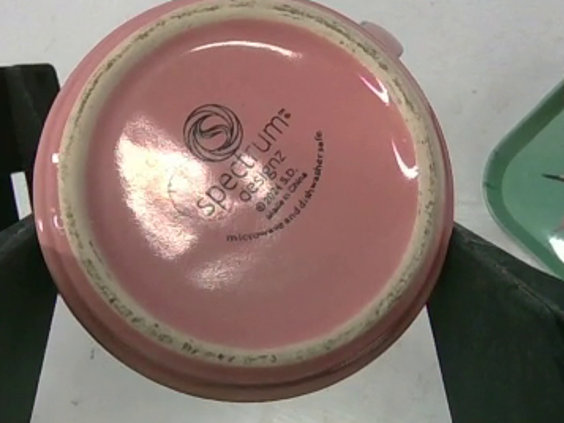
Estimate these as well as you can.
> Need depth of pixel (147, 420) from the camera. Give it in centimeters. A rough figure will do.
Roughly 52 centimeters
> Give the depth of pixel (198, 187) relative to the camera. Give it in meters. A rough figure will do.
Roughly 0.12 meters
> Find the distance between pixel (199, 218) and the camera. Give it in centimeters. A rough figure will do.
Roughly 12 centimeters
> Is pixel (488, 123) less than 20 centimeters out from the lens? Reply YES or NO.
NO
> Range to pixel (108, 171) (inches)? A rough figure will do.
Roughly 4 inches
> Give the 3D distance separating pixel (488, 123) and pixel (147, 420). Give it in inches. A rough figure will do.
Roughly 14 inches
